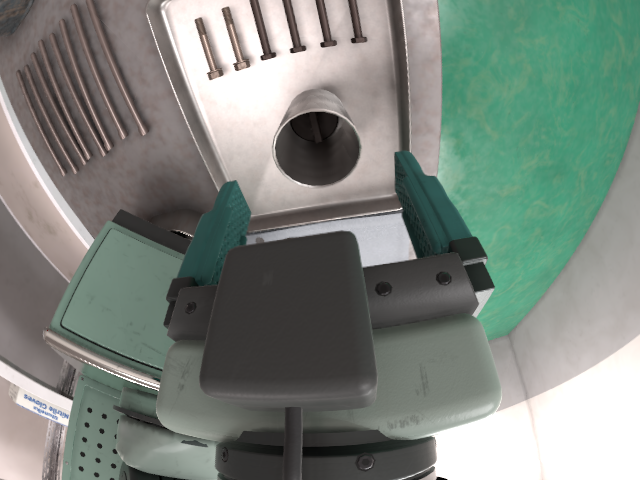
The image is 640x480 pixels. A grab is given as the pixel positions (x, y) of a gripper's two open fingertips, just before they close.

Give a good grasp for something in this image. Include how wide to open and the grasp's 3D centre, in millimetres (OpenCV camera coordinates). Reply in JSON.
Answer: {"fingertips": [[264, 138], [370, 136]], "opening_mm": 90, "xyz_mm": [-2, -87, 206]}

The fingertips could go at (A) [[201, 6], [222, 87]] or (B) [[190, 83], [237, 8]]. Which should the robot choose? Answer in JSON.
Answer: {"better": "A", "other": "blocked"}

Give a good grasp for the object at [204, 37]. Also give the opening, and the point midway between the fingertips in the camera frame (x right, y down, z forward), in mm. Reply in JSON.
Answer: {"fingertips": [[195, 52], [223, 43]], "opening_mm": 30, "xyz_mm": [-105, -183, 182]}

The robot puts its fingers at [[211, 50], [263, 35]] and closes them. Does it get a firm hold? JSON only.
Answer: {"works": false, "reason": "blocked"}

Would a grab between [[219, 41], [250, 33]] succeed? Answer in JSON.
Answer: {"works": true}

